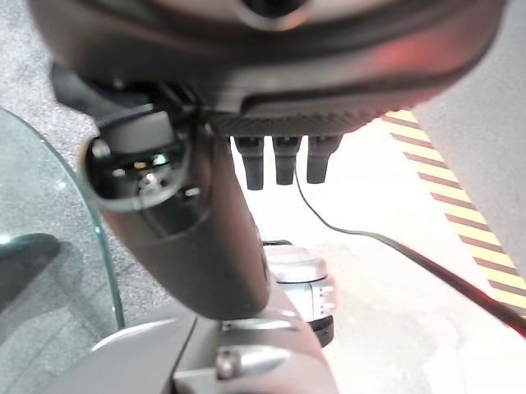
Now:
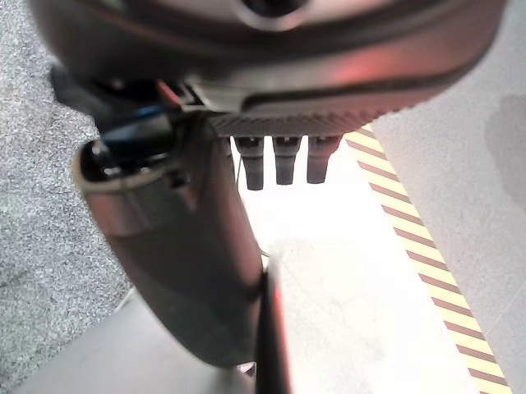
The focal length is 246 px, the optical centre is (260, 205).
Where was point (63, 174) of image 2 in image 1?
hidden
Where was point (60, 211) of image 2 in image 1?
hidden
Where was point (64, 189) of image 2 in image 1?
hidden
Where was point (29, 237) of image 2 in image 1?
hidden
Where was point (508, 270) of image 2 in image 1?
out of view
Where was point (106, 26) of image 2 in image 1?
on the gripper
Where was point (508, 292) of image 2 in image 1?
out of view
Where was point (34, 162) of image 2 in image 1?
hidden
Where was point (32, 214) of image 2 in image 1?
hidden
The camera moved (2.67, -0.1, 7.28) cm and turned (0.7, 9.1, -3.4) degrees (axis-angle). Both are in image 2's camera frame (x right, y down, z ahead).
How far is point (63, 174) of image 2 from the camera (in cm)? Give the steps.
Match in image 1: hidden, so can't triangulate
Estimated depth ≈ 52.0 cm
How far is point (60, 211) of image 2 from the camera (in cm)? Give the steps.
Match in image 1: hidden, so can't triangulate
Estimated depth ≈ 51.2 cm
